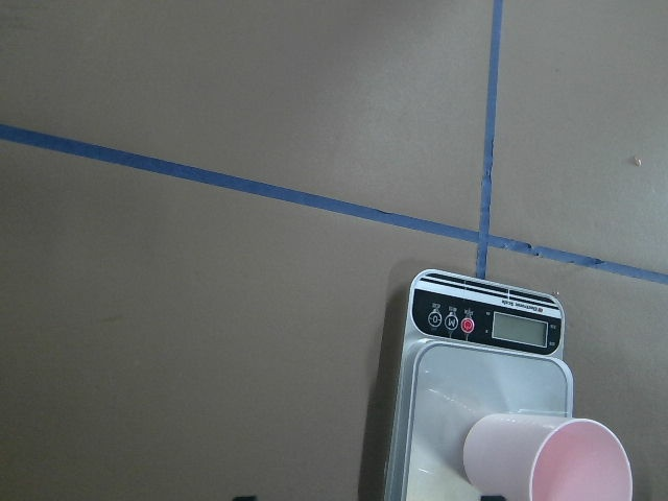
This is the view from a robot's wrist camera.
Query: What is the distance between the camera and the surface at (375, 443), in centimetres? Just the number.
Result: 36.5
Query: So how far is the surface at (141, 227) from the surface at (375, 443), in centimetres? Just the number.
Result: 23.1
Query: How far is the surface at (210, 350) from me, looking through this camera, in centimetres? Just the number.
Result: 33.5
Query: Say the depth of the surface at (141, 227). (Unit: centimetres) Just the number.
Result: 33.1
